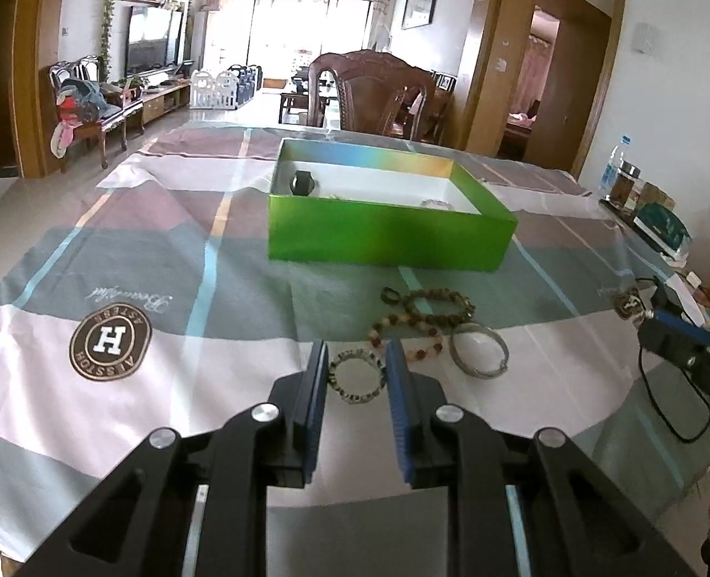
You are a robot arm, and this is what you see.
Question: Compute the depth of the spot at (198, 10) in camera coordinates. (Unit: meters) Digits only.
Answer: 3.796

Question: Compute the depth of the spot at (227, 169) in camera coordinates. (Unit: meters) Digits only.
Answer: 0.512

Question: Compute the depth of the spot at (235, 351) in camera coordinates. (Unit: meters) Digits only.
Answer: 0.247

